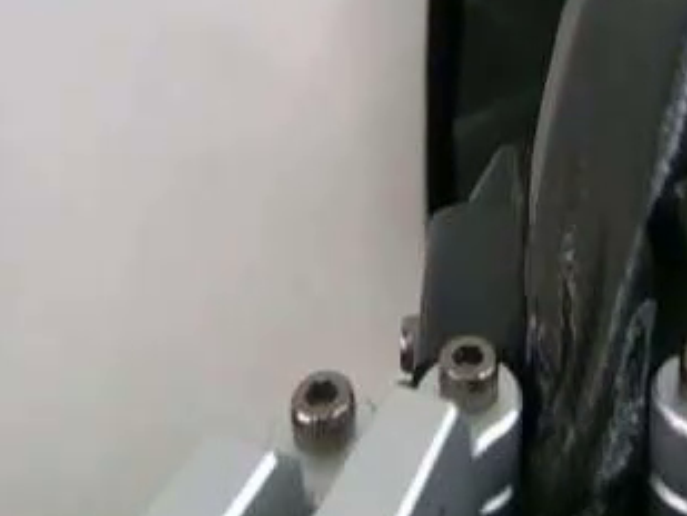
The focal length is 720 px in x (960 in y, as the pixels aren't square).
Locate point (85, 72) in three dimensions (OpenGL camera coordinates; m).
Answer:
(-0.140, 0.078, -0.428)

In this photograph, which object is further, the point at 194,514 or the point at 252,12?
the point at 252,12

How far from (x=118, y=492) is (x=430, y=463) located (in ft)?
1.710

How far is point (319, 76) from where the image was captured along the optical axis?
17.75 inches

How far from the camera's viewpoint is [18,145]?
0.440 metres

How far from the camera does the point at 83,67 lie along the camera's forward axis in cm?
42.6

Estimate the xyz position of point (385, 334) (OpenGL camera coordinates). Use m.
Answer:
(0.033, -0.042, -0.544)

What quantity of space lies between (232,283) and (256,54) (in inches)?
4.85

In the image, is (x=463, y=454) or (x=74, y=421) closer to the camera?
(x=463, y=454)

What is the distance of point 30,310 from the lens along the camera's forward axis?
0.485m

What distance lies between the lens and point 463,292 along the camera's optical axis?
109 mm

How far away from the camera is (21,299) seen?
0.481 meters

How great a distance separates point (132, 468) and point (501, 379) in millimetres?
497

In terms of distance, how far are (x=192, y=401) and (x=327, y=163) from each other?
0.541ft

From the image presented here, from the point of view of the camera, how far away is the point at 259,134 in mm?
461

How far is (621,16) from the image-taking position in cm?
10.4

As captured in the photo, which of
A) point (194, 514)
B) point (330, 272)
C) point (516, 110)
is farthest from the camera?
point (330, 272)

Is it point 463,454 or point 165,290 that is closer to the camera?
point 463,454

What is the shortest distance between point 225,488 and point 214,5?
367mm

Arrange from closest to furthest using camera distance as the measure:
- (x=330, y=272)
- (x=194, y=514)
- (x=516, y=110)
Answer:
1. (x=194, y=514)
2. (x=516, y=110)
3. (x=330, y=272)

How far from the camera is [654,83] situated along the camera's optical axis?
0.331 ft

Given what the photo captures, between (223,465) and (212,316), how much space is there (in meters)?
0.432

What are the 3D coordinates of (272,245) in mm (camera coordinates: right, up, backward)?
(-45, 7, -496)
